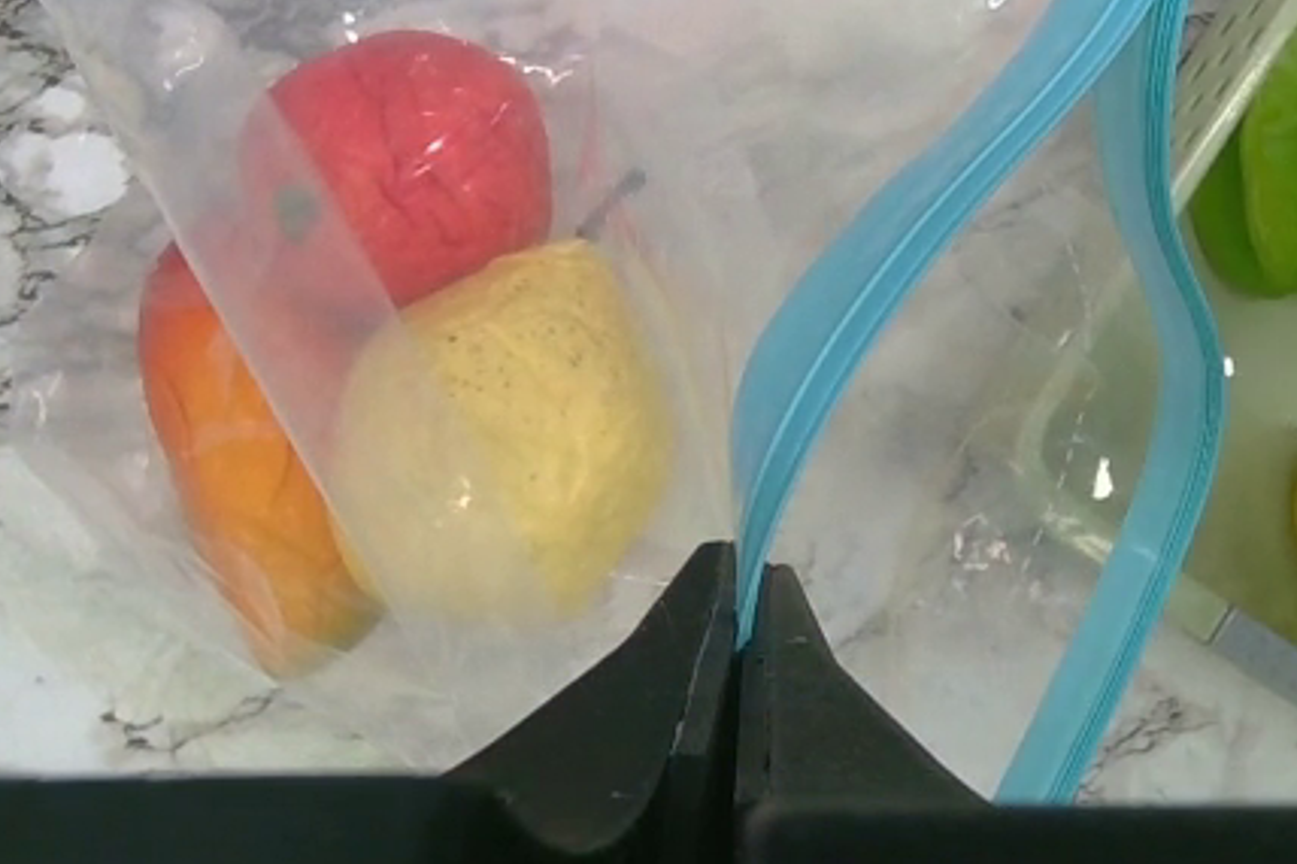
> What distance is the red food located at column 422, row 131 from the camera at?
around 249 mm
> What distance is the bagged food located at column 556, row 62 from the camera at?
around 323 mm
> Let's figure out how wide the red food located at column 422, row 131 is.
around 64 mm
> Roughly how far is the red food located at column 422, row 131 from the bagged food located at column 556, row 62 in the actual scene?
around 84 mm
